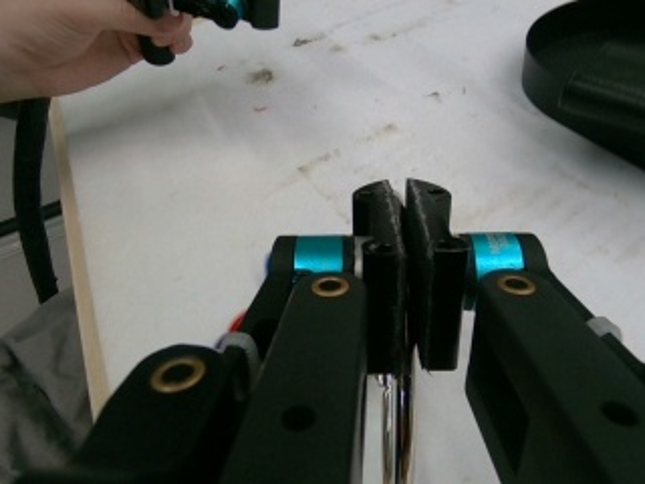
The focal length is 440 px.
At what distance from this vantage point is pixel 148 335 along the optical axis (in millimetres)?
224

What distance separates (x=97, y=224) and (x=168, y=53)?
14.6cm

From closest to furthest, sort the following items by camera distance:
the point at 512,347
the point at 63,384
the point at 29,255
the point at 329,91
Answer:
the point at 512,347 → the point at 63,384 → the point at 329,91 → the point at 29,255

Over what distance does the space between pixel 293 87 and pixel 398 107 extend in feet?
0.32

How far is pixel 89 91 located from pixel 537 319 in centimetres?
47.4

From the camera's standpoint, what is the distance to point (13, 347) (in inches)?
13.47

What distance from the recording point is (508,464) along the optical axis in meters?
0.07

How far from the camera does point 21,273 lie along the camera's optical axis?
130.2cm

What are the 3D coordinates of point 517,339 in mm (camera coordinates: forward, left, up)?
(61, -28, -14)

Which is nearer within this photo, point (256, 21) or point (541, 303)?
point (541, 303)

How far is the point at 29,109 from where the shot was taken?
1.181 feet

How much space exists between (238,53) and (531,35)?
267mm

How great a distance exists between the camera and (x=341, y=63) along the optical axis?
0.38 meters

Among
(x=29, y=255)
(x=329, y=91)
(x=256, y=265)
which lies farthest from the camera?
(x=29, y=255)

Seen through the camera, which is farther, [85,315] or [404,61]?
[404,61]

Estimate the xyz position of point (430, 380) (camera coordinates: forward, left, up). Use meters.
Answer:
(0.178, -0.045, -0.057)

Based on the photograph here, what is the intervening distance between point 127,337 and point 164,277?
38 mm

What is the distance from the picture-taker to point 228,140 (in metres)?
0.33

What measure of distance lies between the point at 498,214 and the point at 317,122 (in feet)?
0.51

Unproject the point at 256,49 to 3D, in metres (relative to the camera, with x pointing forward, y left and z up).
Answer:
(0.430, 0.062, 0.187)

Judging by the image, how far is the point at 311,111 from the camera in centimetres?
33.6

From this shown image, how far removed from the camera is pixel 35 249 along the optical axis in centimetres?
42.1
